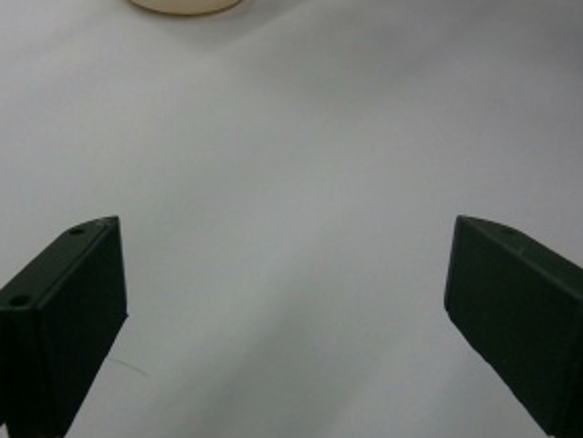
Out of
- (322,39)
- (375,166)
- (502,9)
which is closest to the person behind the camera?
(375,166)

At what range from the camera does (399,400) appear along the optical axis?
6.34 inches

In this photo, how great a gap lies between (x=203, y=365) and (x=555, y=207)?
18.2 centimetres

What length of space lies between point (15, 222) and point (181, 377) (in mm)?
100

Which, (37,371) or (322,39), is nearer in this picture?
(37,371)

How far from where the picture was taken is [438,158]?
0.235 metres

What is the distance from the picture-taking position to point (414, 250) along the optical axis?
0.200m

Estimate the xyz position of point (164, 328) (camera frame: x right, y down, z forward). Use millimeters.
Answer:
(-48, 41, 163)

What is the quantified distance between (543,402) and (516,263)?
2.3 centimetres

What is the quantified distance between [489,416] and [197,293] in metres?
0.114

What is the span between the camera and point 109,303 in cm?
8.9

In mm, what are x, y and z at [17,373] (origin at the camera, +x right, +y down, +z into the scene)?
(-42, 24, 64)

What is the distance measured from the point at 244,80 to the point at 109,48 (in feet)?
0.282

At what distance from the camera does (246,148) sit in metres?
0.223

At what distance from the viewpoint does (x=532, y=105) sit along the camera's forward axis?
272 mm

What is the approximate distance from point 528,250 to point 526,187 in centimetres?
16.5

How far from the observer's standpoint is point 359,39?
29.1cm

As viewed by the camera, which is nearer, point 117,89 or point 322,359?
point 322,359

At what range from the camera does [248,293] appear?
6.95 inches

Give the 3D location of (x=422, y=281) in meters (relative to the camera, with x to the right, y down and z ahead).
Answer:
(0.054, 0.026, 0.191)

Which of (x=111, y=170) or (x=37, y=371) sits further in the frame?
(x=111, y=170)

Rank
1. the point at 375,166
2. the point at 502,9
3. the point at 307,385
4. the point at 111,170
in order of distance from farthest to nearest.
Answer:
the point at 502,9
the point at 375,166
the point at 111,170
the point at 307,385

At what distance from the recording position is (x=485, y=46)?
304mm
